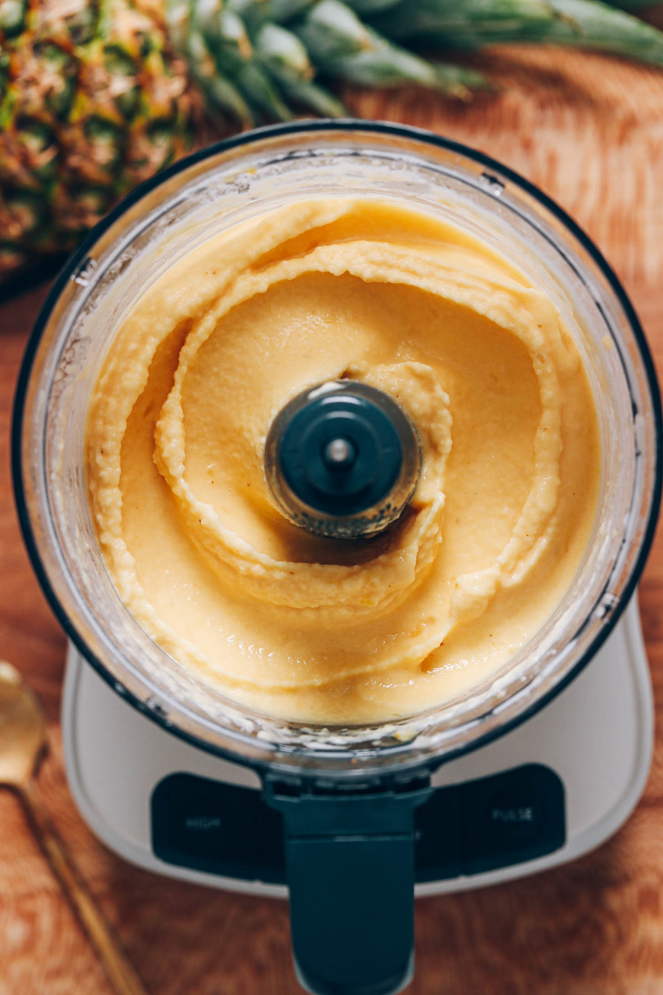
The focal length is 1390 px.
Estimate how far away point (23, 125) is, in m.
0.48
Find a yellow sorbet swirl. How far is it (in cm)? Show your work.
Pixel: (452, 517)
Edges: (293, 716), (393, 207)
Size in pixels = √((393 - 293)² + (716 - 207)²) = 519 px
True size ≈ 16.0 cm
Distance from the camera = focal length × true size / size in pixels = 1390 × 16.0 / 519 = 42.9 cm
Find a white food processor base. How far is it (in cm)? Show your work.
Pixel: (456, 832)
Edges: (79, 800), (647, 768)
Size in pixels = √((647 - 79)² + (800 - 768)²) = 569 px
True size ≈ 19.6 cm
Distance from the camera = focal length × true size / size in pixels = 1390 × 19.6 / 569 = 47.9 cm
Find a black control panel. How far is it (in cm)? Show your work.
Pixel: (441, 827)
Edges: (154, 830), (563, 821)
Size in pixels = √((563 - 154)² + (830 - 821)²) = 409 px
True size ≈ 14.1 cm
Distance from the camera = focal length × true size / size in pixels = 1390 × 14.1 / 409 = 47.9 cm
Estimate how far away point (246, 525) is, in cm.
43.7
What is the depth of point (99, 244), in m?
0.42
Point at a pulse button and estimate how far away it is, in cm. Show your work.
Pixel: (511, 818)
Edges: (461, 859), (561, 781)
Size in pixels = √((561 - 461)² + (859 - 781)²) = 127 px
True size ≈ 4.3 cm
Distance from the camera = focal length × true size / size in pixels = 1390 × 4.3 / 127 = 47.1 cm
